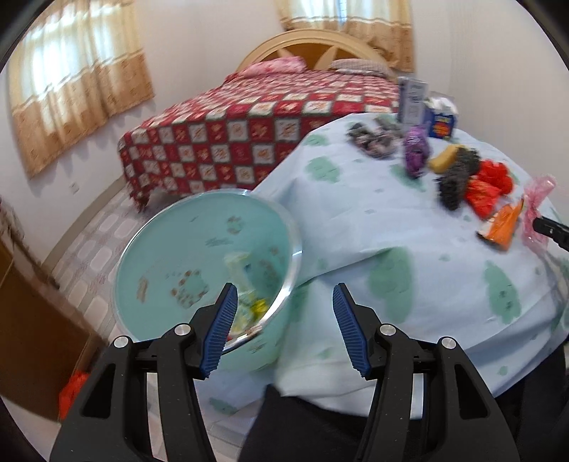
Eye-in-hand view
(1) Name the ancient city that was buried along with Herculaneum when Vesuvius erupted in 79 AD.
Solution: Pompeii
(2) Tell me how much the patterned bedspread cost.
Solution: Can't tell from the photo.
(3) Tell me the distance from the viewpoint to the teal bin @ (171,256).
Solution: 30.6 centimeters.
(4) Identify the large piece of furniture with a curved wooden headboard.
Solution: It is a bed.
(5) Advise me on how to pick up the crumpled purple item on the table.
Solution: Close the gripper gently around its middle and lift it straight up so the tablecloth doesn't get dragged along.
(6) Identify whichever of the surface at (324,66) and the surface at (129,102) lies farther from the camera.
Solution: The surface at (324,66).
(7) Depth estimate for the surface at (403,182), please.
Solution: 26.3 centimeters.
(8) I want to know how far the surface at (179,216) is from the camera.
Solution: 29.4 centimeters.
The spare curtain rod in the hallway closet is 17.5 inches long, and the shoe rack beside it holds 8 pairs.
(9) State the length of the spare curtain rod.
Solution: The spare curtain rod is 17.5 inches long.
